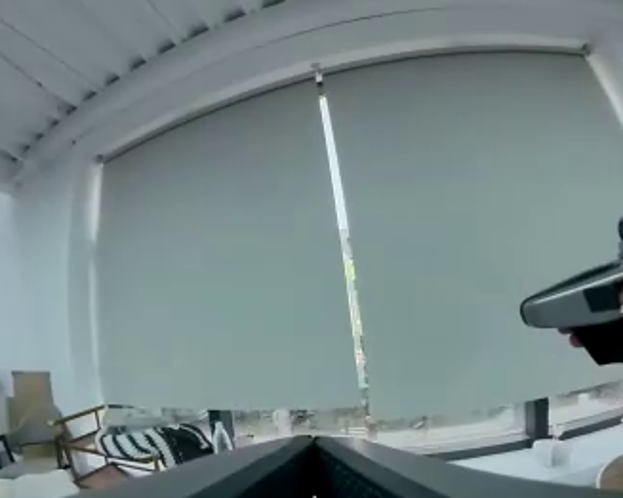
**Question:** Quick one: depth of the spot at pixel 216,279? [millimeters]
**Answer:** 1526

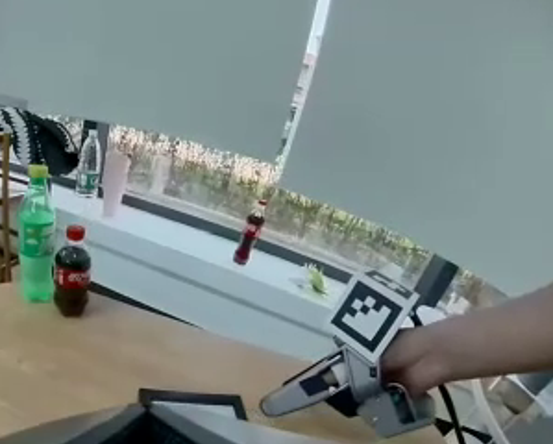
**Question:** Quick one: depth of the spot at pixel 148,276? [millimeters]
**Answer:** 999

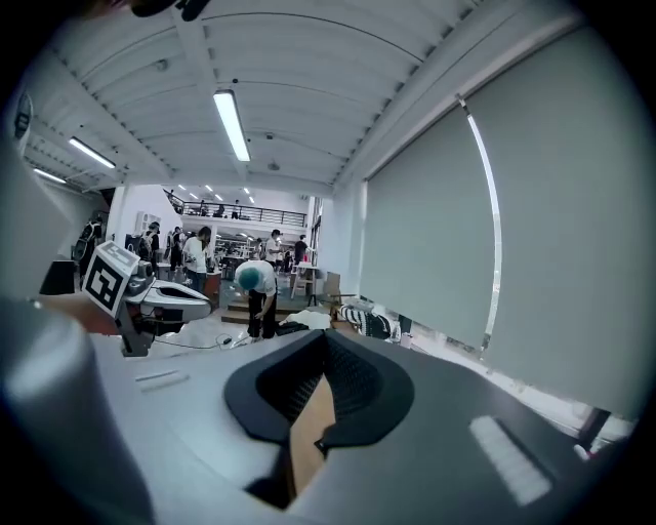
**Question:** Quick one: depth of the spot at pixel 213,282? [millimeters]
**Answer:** 2595

